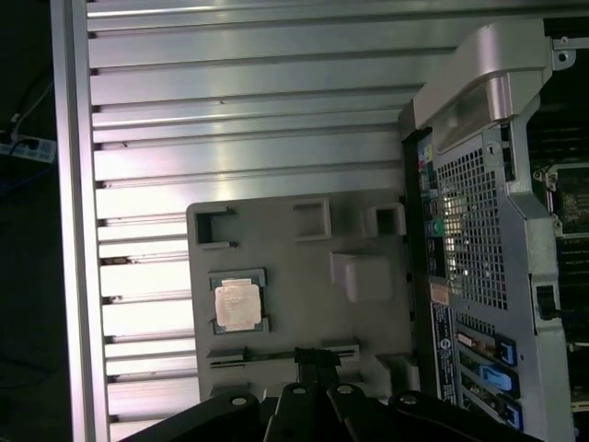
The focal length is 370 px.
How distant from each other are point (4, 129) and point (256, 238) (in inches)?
48.98

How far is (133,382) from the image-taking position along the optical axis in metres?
0.37

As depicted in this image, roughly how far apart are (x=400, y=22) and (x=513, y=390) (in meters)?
0.36

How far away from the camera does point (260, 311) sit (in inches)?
13.84

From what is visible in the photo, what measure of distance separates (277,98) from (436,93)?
0.17 meters

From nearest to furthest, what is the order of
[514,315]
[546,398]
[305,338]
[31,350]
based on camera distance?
[546,398] → [514,315] → [305,338] → [31,350]

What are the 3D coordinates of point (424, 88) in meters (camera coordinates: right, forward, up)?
(0.108, 0.299, 0.113)

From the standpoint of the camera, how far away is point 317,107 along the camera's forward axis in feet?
1.25

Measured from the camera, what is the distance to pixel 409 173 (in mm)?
362

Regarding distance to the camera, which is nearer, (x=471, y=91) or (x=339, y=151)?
(x=471, y=91)

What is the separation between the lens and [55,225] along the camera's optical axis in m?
1.17

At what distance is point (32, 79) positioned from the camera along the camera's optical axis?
1188 mm

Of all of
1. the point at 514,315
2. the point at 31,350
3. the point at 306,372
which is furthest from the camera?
the point at 31,350

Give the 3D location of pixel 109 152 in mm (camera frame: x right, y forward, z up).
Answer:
(-191, 373, 76)

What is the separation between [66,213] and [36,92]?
1109 millimetres

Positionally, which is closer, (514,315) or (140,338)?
(514,315)

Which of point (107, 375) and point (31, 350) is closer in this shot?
point (107, 375)

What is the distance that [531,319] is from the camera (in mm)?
210

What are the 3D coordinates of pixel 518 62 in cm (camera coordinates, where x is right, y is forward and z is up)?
(13.3, 21.3, 9.7)

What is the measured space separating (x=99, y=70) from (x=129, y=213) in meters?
0.15

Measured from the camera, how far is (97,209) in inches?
14.61

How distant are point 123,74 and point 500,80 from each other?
0.35 m

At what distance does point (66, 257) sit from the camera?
0.37 metres
